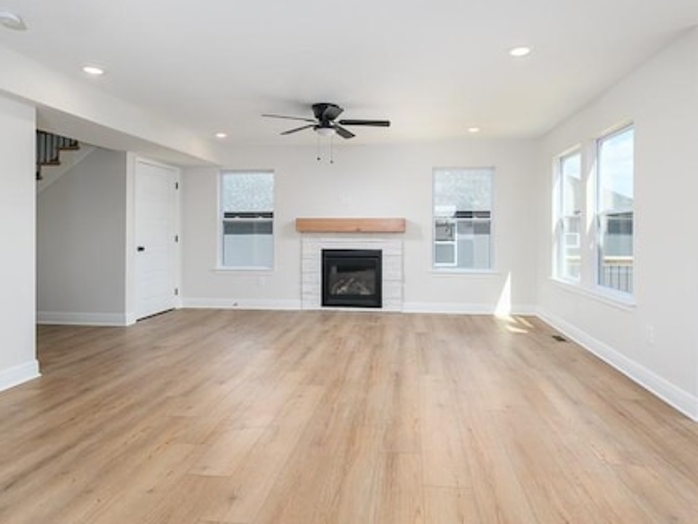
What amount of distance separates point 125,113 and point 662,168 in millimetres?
4784

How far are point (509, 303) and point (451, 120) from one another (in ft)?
9.32

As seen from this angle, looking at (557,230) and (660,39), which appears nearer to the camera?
(660,39)

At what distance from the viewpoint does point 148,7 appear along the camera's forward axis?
2597mm

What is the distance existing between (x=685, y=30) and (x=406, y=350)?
3354mm

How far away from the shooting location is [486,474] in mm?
2179

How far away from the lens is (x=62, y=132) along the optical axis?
4.58m

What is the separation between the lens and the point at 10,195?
355 centimetres

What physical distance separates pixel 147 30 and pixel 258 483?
9.09 feet

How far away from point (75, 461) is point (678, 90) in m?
4.23

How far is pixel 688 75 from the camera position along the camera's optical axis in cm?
279

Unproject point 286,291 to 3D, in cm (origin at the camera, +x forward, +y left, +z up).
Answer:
(691, 93, -44)

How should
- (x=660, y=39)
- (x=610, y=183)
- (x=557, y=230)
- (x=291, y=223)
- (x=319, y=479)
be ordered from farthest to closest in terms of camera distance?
1. (x=291, y=223)
2. (x=557, y=230)
3. (x=610, y=183)
4. (x=660, y=39)
5. (x=319, y=479)

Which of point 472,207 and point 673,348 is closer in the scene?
point 673,348

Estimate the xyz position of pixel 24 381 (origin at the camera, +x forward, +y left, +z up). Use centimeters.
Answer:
(368, 253, -93)

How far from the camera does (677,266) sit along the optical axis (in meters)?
3.00

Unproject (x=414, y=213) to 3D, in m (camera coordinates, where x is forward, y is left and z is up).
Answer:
(6.60, -0.98, 0.72)

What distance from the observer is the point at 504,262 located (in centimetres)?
644

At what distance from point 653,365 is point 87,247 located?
6182 mm

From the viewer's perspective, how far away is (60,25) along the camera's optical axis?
284 cm

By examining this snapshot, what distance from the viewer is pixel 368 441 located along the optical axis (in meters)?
2.55

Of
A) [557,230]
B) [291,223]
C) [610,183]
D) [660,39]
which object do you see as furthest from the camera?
[291,223]
